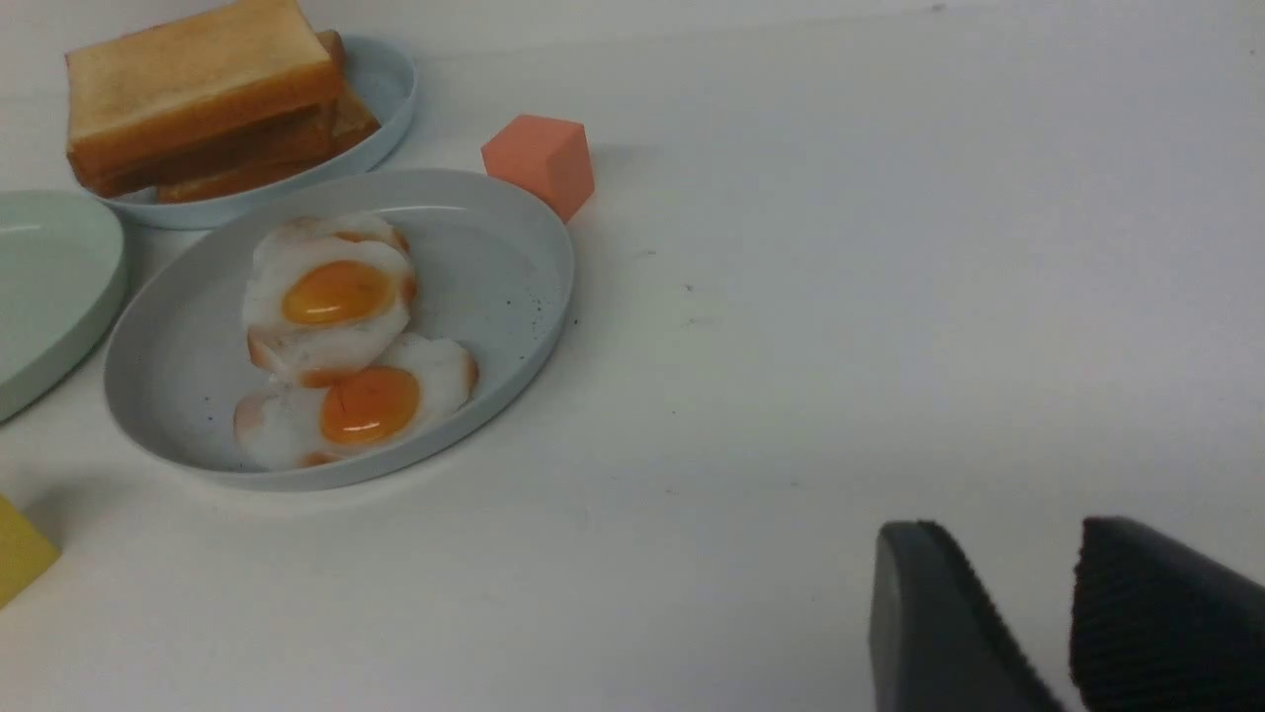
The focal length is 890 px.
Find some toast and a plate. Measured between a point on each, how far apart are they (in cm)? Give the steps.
Toast: pixel (221, 70), depth ≈ 44.9 cm
Plate: pixel (489, 240), depth ≈ 41.3 cm
Gap across the image ≈ 16.6 cm
Depth gap = 44.9 − 41.3 = 3.6 cm
Total distance = √(gap across the image² + depth gap²) = √(16.6² + 3.6²) = 17.0 cm
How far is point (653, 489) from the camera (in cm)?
30.1
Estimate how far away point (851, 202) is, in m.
0.402
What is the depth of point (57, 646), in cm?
28.7
